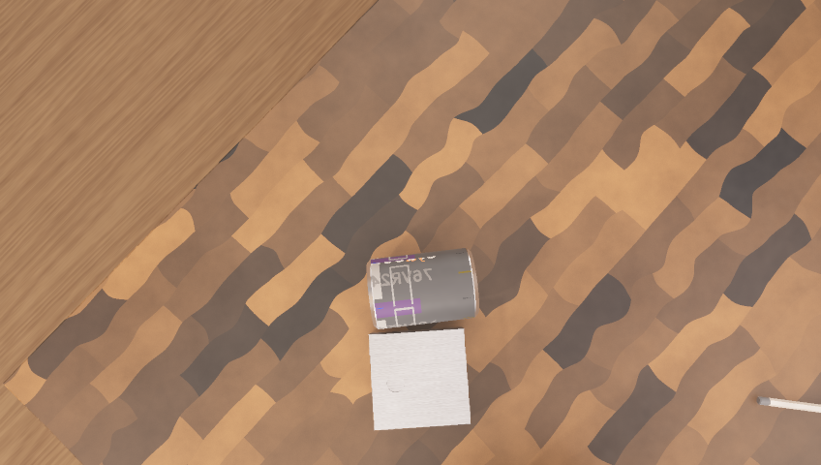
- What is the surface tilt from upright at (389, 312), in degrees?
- approximately 56 deg
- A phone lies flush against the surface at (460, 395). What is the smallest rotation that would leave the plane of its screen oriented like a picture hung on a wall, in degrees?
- approximately 90 deg
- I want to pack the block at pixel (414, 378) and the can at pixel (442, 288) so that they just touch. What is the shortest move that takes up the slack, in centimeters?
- approximately 0.6 cm
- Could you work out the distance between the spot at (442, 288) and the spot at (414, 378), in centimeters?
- approximately 10.7 cm
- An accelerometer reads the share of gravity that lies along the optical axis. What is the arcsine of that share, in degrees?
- approximately 84 deg
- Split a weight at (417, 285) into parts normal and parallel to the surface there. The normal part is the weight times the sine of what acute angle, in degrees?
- approximately 85 deg
